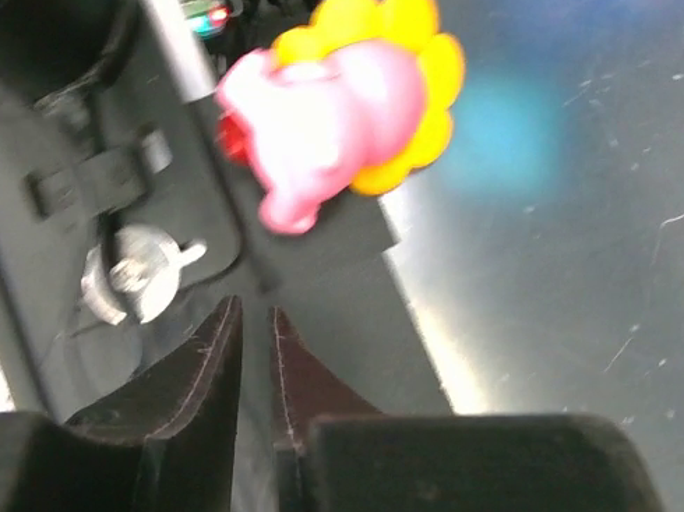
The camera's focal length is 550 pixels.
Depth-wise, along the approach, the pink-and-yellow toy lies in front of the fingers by 3.1 cm.
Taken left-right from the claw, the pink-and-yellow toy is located 2.3 cm to the right.
